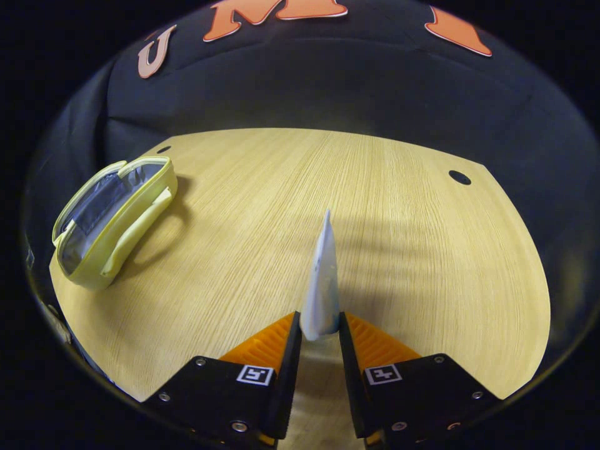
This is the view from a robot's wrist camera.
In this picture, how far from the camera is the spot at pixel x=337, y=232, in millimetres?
231
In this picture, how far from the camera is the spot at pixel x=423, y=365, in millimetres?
54
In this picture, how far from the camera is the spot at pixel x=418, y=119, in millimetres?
350
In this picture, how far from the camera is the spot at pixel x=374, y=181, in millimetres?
302
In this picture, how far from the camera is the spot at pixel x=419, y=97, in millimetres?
299
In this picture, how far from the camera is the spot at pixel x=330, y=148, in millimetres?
393
